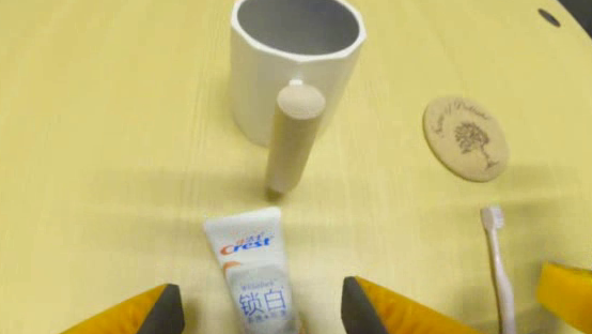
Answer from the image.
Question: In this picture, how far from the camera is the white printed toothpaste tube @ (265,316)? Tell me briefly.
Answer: The white printed toothpaste tube @ (265,316) sits 0.167 m from the camera.

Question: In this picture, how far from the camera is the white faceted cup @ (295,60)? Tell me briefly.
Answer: The white faceted cup @ (295,60) sits 0.162 m from the camera.

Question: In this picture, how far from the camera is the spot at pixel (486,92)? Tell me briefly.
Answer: The spot at pixel (486,92) sits 0.319 m from the camera.

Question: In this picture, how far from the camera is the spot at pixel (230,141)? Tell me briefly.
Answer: The spot at pixel (230,141) sits 0.237 m from the camera.

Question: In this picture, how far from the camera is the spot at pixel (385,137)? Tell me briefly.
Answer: The spot at pixel (385,137) sits 0.264 m from the camera.

